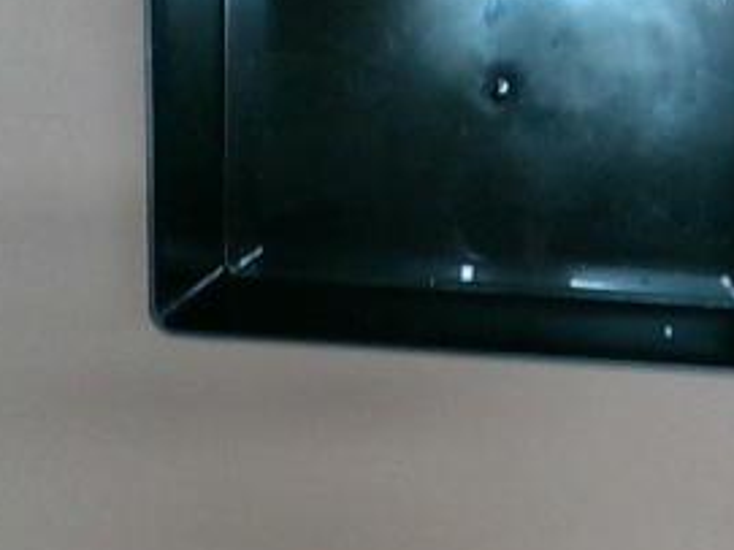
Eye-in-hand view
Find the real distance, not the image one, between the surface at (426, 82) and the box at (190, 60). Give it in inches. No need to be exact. 5 in.
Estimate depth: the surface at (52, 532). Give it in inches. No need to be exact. 26 in.
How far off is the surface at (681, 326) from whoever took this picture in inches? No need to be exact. 22 in.
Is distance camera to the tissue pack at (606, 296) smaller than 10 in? Tissue pack not found.
